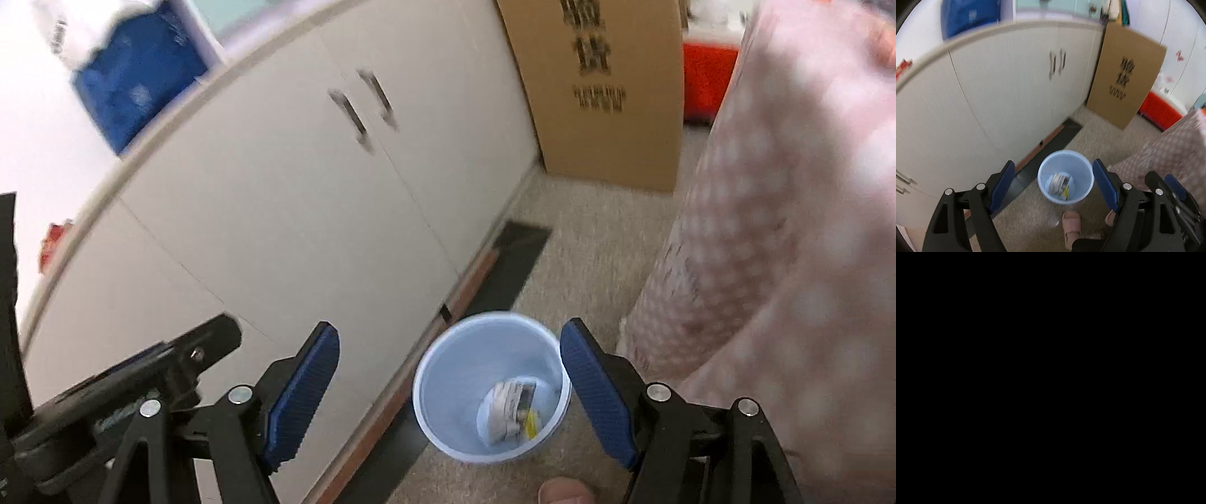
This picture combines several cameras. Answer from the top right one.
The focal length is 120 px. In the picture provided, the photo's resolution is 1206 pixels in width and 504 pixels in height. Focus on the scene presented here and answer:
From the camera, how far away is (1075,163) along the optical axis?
593 mm

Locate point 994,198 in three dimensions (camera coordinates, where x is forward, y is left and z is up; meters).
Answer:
(0.064, 0.037, -0.047)

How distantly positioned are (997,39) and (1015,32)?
0.06 meters

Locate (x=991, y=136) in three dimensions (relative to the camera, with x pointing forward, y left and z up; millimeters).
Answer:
(420, 223, -37)

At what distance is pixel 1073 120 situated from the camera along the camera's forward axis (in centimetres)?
104.2

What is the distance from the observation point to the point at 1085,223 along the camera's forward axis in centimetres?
53.3

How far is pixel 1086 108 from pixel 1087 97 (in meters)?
0.11

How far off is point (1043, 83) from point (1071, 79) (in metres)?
0.25

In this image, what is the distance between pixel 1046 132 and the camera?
0.81 meters

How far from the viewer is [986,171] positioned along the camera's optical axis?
19.70 inches

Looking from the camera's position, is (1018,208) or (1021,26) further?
(1018,208)

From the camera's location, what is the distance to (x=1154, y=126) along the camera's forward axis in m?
1.05

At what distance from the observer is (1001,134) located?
1.513 ft

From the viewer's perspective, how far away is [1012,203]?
1.994 feet

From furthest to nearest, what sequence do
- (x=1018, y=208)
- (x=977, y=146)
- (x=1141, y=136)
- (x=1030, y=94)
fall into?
(x=1141, y=136)
(x=1018, y=208)
(x=1030, y=94)
(x=977, y=146)

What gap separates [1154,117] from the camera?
969 millimetres

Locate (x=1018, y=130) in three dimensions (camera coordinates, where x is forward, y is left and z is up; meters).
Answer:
(0.546, 0.148, -0.022)

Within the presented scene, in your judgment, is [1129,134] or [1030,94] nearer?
[1030,94]

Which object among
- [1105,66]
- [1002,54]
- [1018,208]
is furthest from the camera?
[1105,66]

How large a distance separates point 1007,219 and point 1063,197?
0.37 m

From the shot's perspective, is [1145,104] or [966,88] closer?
[966,88]

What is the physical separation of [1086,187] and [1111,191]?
19.84 inches

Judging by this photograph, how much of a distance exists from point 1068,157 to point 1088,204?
352 millimetres
